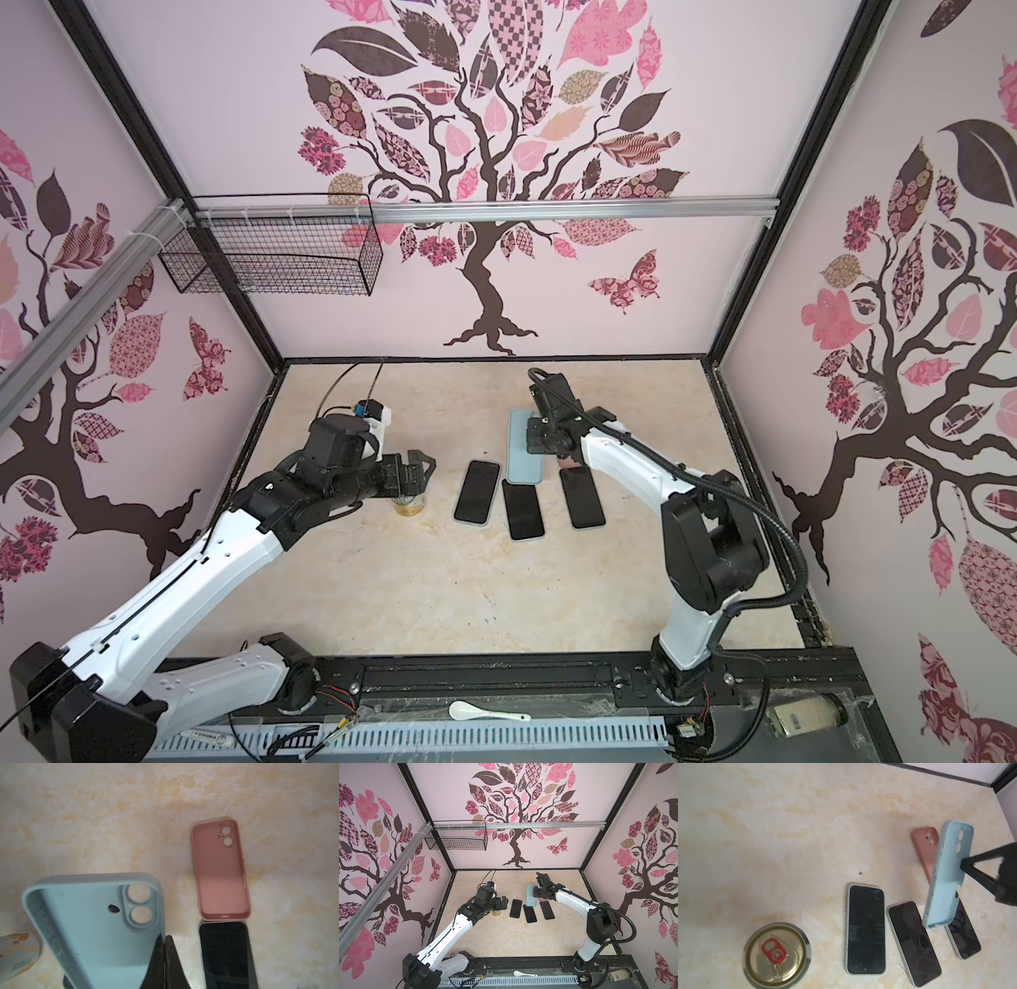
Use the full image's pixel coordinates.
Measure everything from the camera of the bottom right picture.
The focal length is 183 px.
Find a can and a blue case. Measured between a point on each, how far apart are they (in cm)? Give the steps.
Can: pixel (776, 956), depth ≈ 17.4 cm
Blue case: pixel (946, 880), depth ≈ 27.9 cm
Gap in the image plane ≈ 22.6 cm
Depth gap = 27.9 − 17.4 = 10.5 cm
Total distance = √(gap in the image plane² + depth gap²) = √(22.6² + 10.5²) = 24.9 cm
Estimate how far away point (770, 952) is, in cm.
17.3
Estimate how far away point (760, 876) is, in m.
0.298
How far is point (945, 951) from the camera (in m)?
0.383
